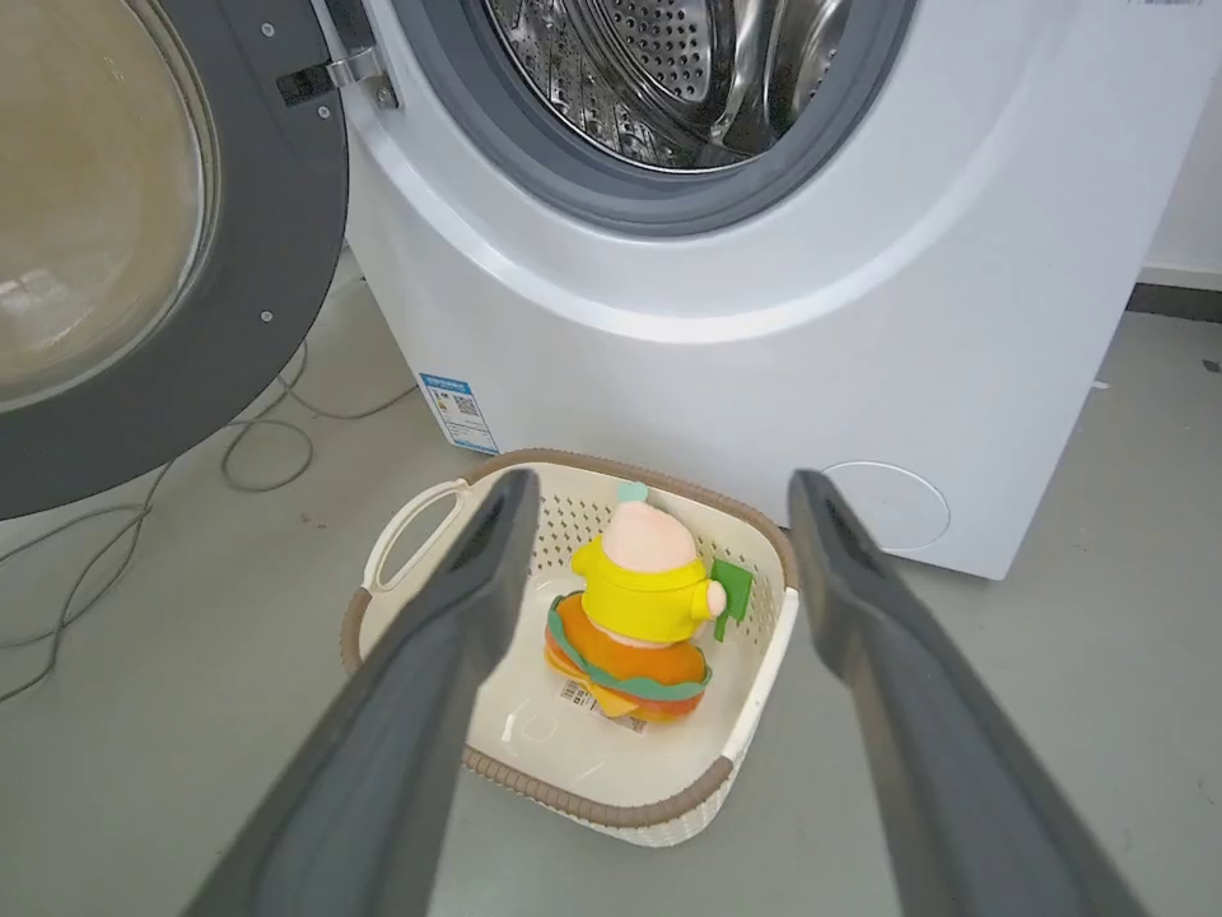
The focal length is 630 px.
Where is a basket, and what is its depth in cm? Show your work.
Pixel: (629, 774)
Endpoints: (503, 785), (636, 467)
Size in the image = √((636 - 503)² + (785 - 467)²) = 345 px
Real size ≈ 24.8 cm
Depth = focal length × real size / size in the image = 630 × 24.8 / 345 = 45.3 cm
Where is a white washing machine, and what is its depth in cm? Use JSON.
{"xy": [752, 224], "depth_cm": 42.1}
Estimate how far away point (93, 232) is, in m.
0.386
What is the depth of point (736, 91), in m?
0.716
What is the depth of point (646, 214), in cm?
45.1
